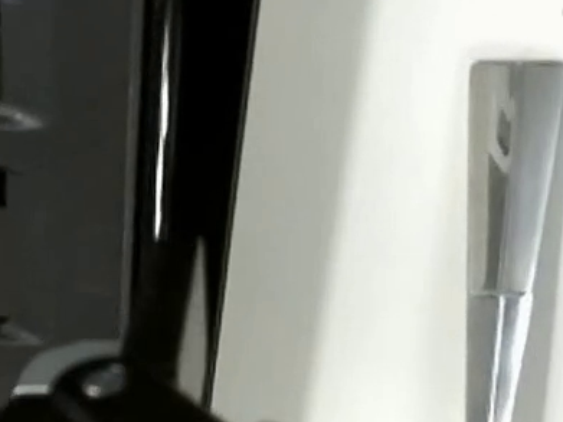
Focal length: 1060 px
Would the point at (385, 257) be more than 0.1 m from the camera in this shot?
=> yes
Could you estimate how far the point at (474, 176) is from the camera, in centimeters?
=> Roughly 22.9 cm from the viewpoint.
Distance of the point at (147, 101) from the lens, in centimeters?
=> Its depth is about 19.7 cm.
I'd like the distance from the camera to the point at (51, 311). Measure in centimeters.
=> The depth is 21.1 cm.
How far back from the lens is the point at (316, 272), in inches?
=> 9.8 in or so.
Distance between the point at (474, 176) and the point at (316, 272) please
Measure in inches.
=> Roughly 1.8 in.
